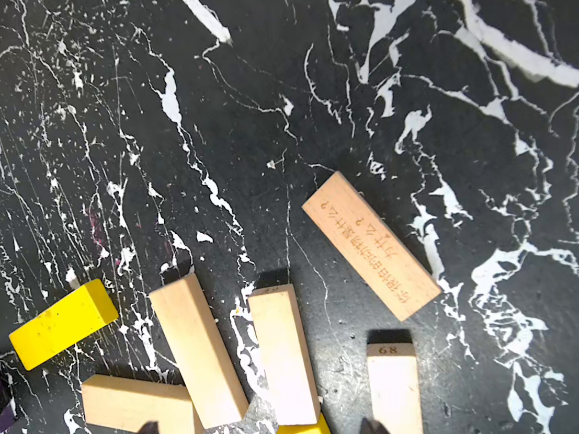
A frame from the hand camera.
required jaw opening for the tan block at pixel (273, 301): 1.1 in.
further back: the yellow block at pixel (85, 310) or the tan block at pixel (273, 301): The yellow block.
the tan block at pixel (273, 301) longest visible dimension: 3.1 in.
